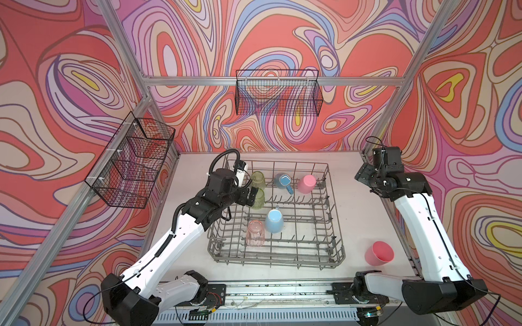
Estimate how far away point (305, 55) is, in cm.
87.6
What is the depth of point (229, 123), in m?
1.124
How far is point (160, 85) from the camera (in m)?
0.955
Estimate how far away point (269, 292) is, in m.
0.757
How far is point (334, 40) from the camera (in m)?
0.835
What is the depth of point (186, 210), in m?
0.508
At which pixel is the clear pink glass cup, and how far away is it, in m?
(255, 231), 0.784 m
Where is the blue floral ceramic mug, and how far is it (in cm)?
(281, 181), 89.8 cm
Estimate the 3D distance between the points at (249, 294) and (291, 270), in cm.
18.2
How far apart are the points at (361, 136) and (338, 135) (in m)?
0.150
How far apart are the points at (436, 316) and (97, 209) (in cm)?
124.9
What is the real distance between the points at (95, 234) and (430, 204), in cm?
97.4
